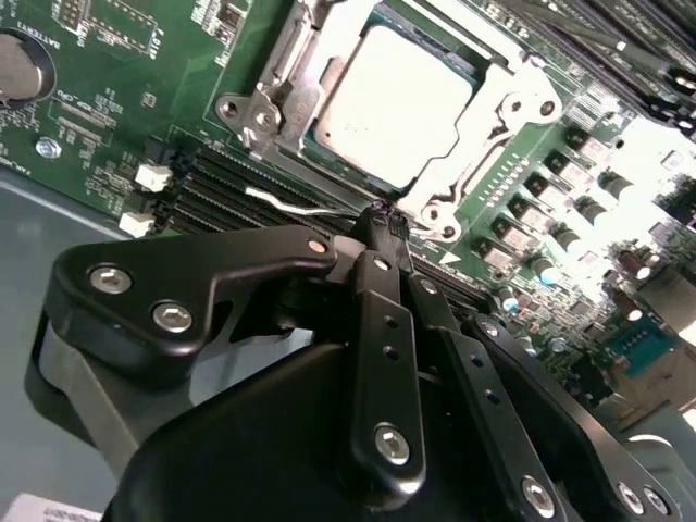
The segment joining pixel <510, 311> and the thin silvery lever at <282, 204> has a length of 11 cm.
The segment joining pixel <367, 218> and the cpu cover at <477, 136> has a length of 5 cm.
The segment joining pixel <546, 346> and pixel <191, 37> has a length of 20 cm.
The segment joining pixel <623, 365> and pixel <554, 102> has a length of 13 cm.
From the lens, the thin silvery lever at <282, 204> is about 16 cm away.
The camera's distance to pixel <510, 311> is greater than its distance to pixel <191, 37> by 5 cm.
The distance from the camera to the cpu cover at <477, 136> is 15 cm.
